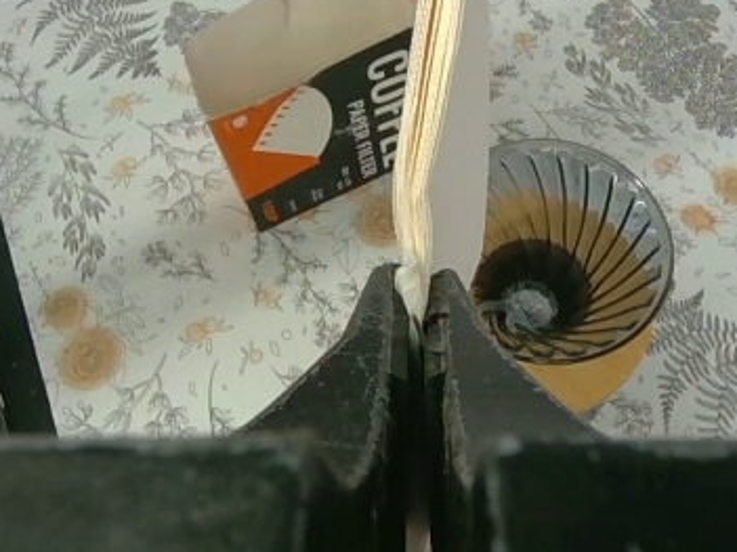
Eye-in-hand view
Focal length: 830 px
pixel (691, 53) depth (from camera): 589 mm
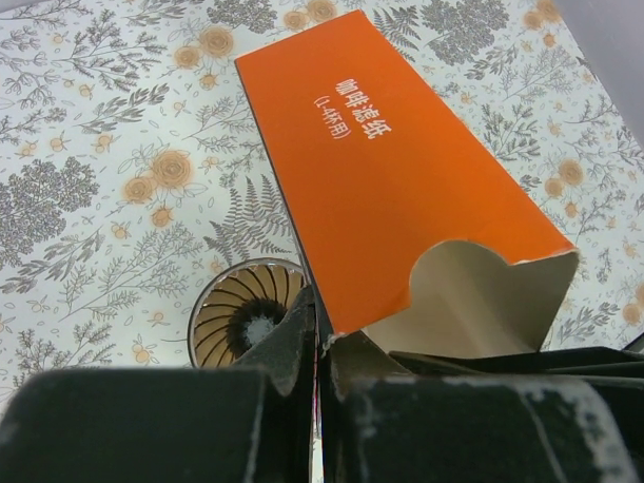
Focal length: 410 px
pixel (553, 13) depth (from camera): 631 mm
